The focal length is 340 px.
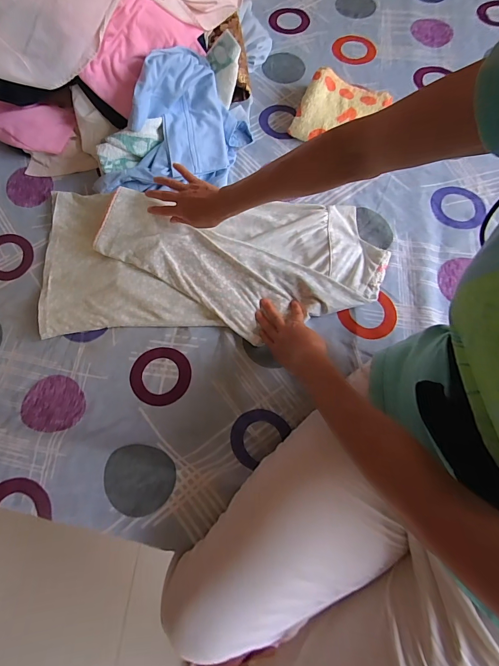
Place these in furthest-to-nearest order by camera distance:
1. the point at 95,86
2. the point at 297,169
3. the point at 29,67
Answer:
1. the point at 95,86
2. the point at 29,67
3. the point at 297,169

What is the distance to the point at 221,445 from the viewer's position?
551 millimetres

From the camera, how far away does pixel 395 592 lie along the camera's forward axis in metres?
0.436

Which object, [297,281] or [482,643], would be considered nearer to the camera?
[482,643]

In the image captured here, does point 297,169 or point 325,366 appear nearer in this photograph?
point 297,169

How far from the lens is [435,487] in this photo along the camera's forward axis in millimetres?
318

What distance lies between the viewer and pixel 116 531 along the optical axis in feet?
1.572

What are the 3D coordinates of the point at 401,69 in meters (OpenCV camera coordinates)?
(0.336, -0.581, 0.686)

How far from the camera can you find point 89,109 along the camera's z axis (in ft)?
1.715

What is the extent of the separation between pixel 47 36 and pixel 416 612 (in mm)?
880

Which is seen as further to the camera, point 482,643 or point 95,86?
point 95,86

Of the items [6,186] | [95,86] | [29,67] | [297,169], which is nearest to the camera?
[297,169]

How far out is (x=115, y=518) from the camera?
483mm

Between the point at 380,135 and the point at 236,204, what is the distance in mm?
204

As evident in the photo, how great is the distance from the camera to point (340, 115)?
615 millimetres

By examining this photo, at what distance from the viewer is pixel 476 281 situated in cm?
25.3

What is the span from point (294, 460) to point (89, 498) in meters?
0.278

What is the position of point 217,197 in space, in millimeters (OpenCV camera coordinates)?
(-47, -203, 469)

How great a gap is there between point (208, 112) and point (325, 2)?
472 mm

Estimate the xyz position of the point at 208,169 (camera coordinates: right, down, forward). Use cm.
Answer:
(-7.7, -31.5, 59.3)

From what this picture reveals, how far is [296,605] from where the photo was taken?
433 mm

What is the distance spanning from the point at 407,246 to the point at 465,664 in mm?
507

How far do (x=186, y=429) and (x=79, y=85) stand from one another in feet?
2.015
